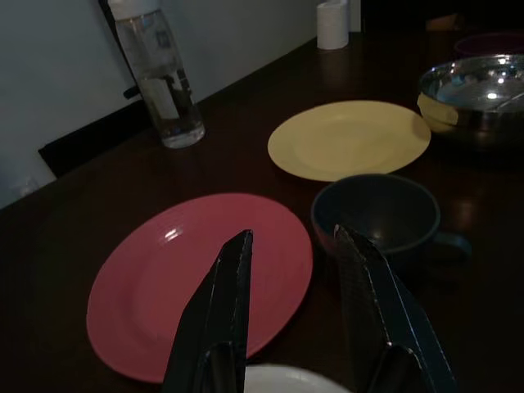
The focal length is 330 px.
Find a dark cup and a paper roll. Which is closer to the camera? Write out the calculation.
Dark cup: pixel (390, 209), depth ≈ 28.3 cm
Paper roll: pixel (332, 12), depth ≈ 74.8 cm
Depths: 28.3 < 74.8
Closer: dark cup
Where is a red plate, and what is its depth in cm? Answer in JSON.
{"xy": [144, 286], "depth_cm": 30.2}
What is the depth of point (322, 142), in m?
0.455
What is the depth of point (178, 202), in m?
0.404
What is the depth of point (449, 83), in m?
0.414
